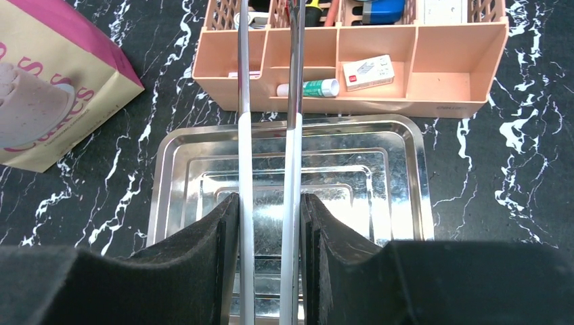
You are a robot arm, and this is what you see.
Estimate how far the peach organizer at <460, 68> lies from the steel tray at <406, 189> in the physical scene. In meters, please. A rough figure will do.
Answer:
The direct distance between the steel tray at <406, 189> and the peach organizer at <460, 68> works out to 0.16 meters.
Estimate how far point <504, 13> lies from point <455, 281> in the physical scene. In meters, please. A rough figure will do.
Answer:
The direct distance between point <455, 281> and point <504, 13> works out to 0.36 meters.
Estimate how far point <266, 237> lies from point <364, 235> in the physical scene. In meters, please. A rough figure will do.
Answer:
The direct distance between point <364, 235> and point <266, 237> works out to 0.12 meters.
Estimate how far point <89, 17> lies from point <279, 142> in the physical scene. In meters, please. A rough figure will do.
Answer:
The direct distance between point <279, 142> and point <89, 17> works out to 0.43 meters.
the steel tray at <406, 189> vs point <89, 17>, which is further away
Answer:
When the steel tray at <406, 189> and point <89, 17> are compared by camera distance, the farther is point <89, 17>.
